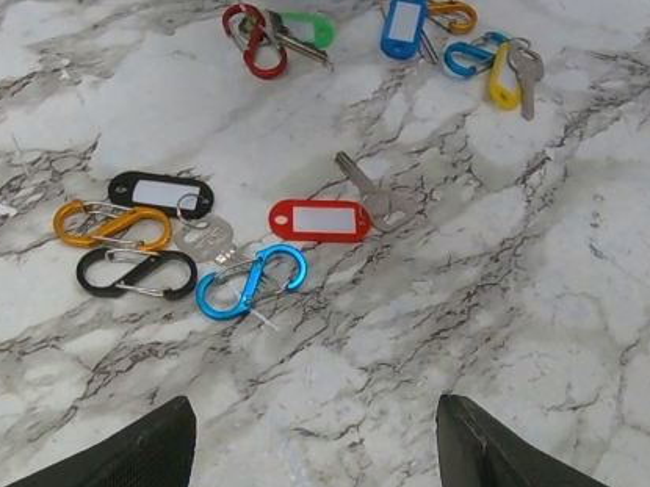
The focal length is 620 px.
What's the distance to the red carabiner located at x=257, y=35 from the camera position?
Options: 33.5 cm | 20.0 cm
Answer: 33.5 cm
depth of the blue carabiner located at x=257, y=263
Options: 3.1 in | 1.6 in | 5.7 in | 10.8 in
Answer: 10.8 in
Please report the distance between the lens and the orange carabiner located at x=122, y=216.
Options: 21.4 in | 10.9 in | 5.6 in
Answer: 10.9 in
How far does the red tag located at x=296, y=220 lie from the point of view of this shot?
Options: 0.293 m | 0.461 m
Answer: 0.293 m
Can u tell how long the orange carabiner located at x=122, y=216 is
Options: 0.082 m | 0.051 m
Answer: 0.051 m
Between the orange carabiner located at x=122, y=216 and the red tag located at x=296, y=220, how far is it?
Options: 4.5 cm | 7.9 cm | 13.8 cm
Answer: 7.9 cm
